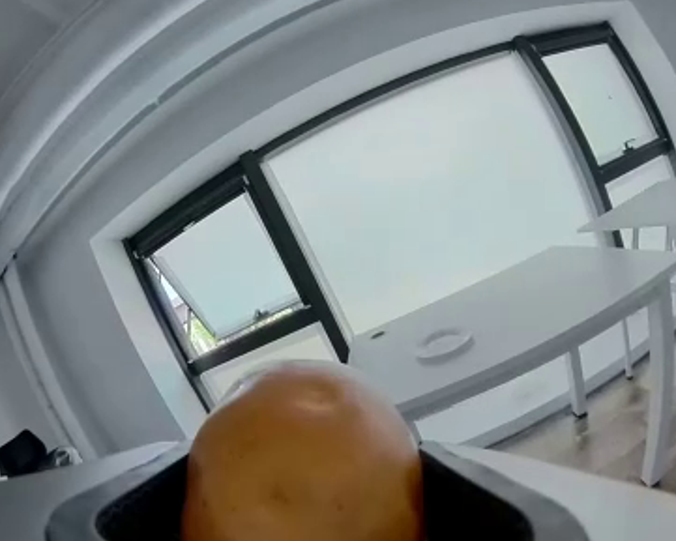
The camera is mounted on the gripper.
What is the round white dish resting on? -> The round white dish is on a white table.
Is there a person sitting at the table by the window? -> No, nobody is there.
what is distance of the spot at (53,238) to the camera
[cm] Just the number. -> 121.7
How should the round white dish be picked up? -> Grip it gently by its rim and keep it level as you lift.
